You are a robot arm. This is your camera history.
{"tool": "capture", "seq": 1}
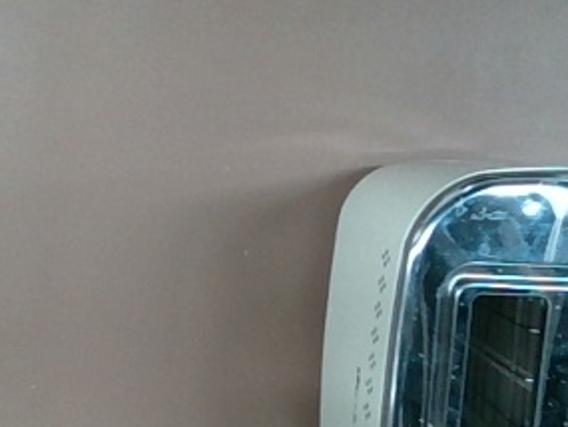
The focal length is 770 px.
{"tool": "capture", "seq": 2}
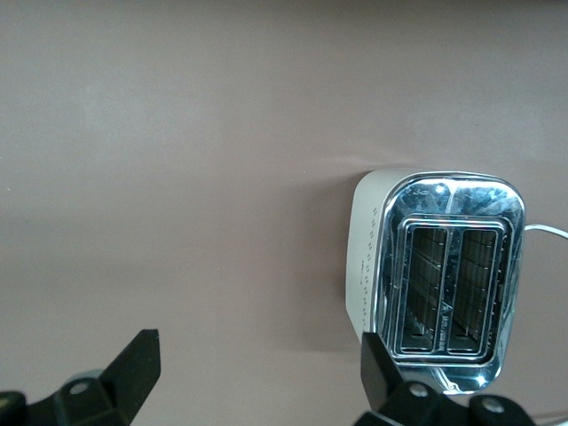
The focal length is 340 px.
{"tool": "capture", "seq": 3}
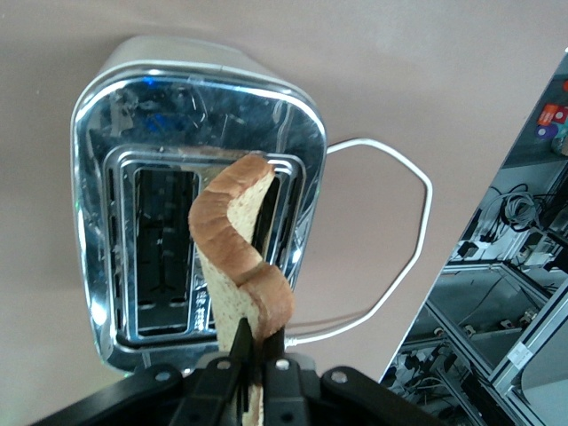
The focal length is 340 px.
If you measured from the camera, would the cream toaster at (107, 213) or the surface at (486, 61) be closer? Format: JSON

{"estimate": "cream toaster at (107, 213)"}

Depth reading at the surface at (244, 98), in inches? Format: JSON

{"estimate_in": 7.5}

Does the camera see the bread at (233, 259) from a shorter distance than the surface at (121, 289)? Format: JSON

{"estimate": true}

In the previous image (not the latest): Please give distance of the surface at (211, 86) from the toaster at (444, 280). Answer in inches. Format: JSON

{"estimate_in": 15.8}

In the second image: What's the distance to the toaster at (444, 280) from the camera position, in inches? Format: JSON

{"estimate_in": 14.0}

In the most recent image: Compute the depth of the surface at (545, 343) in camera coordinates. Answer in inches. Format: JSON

{"estimate_in": 42.0}

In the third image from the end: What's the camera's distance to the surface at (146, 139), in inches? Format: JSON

{"estimate_in": 20.2}

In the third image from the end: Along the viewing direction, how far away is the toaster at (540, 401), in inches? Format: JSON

{"estimate_in": 14.6}

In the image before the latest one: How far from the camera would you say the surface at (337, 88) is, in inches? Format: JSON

{"estimate_in": 19.8}

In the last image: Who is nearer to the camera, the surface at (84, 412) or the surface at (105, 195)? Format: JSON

{"estimate": "surface at (84, 412)"}

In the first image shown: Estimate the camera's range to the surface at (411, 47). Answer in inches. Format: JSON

{"estimate_in": 21.0}

